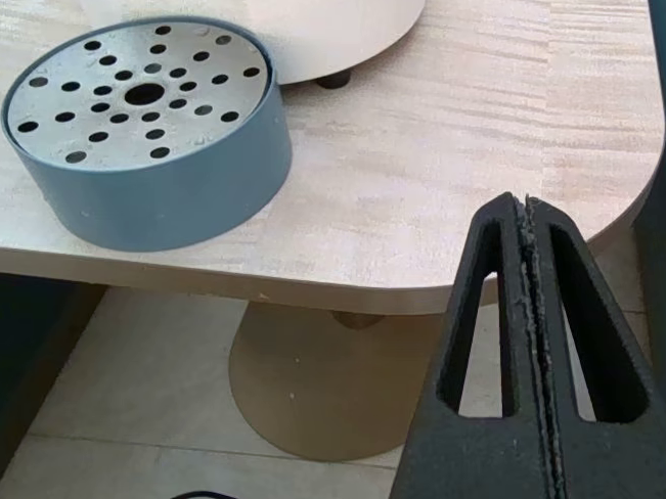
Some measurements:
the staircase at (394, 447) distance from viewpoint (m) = not in this picture
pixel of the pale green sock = can't see any pale green sock
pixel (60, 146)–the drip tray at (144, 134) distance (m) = 0.034
